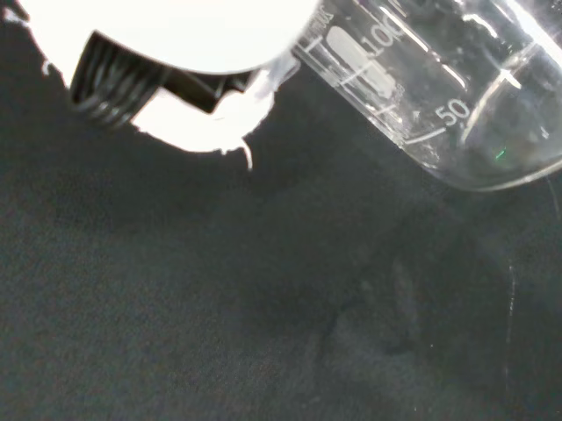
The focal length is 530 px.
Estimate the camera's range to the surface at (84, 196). It's about 0.233 m away.
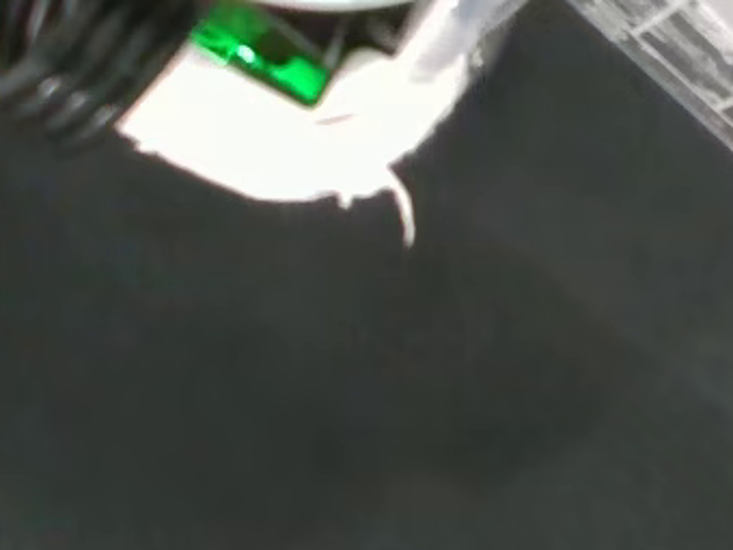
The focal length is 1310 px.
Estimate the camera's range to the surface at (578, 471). It's about 0.280 m away.
